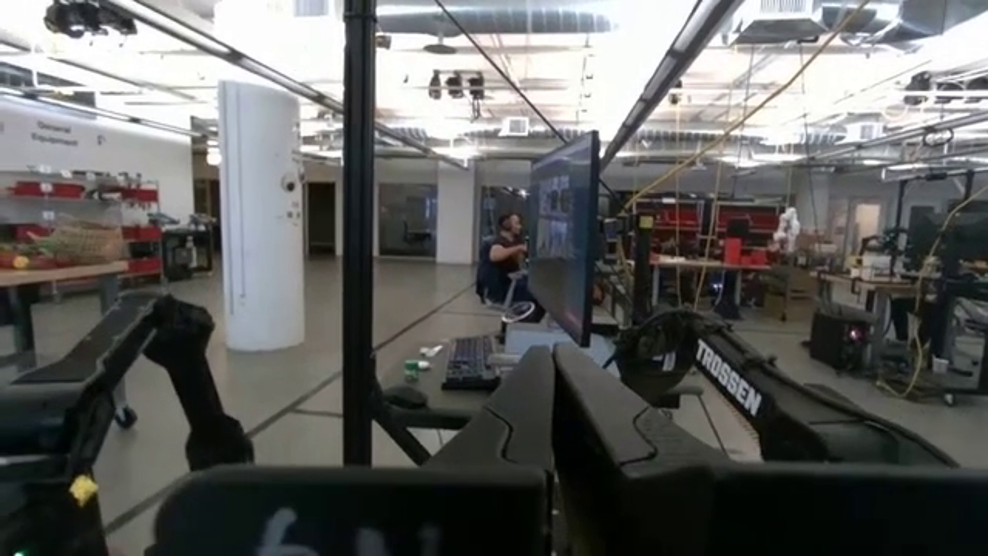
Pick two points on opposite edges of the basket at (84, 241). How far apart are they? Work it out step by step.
Physical size: about 22.9 cm
Edges: (74, 263), (83, 221)
Size in the image = sqrt((83 - 74)^2 + (263 - 221)^2) = 43 px
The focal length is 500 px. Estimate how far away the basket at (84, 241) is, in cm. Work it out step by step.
Depth = focal length * physical size / size in the image = 500 * 22.9 / 43 = 266.3 cm
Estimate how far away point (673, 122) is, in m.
5.10
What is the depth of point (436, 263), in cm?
589.3
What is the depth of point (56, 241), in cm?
251.7
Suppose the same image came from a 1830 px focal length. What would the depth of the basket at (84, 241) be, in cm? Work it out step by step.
Depth = focal length * physical size / size in the image = 1830 * 22.9 / 43 = 974.6 cm
